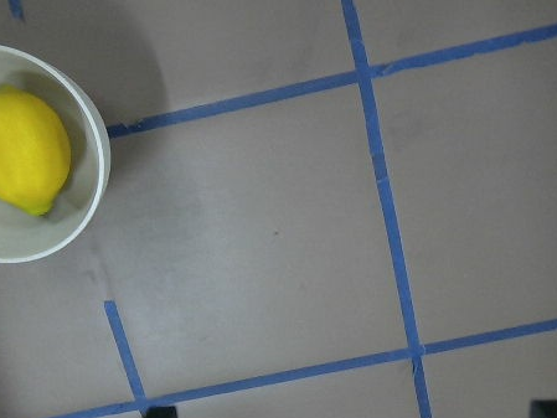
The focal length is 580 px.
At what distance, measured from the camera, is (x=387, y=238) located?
464mm

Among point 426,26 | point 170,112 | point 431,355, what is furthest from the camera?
point 431,355

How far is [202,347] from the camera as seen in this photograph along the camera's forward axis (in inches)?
19.67

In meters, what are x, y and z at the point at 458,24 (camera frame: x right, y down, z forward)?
(0.133, -0.137, 0.420)

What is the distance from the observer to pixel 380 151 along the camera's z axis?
0.45 m

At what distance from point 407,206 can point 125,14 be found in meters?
0.26

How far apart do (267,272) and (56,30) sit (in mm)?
247

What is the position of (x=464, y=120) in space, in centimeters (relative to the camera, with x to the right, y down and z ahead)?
(14.3, -6.8, 43.7)

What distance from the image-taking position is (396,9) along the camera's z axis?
420mm

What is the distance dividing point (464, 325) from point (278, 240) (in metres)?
0.17

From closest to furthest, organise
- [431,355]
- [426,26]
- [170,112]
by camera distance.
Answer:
[426,26] → [170,112] → [431,355]

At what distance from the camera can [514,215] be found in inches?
17.81

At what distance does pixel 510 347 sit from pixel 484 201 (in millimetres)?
132

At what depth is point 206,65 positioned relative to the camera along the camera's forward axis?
17.31 inches

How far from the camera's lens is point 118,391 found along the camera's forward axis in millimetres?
515

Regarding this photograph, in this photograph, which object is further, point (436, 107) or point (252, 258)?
point (252, 258)

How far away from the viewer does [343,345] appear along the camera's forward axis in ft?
1.61

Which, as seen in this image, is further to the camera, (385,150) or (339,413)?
(339,413)

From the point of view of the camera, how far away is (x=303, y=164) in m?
0.45

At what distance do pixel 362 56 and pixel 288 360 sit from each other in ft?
0.85

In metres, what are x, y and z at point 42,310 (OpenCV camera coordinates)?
(-0.200, 0.087, 0.501)

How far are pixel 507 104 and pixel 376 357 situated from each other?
0.23m

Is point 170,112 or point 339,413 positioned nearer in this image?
point 170,112
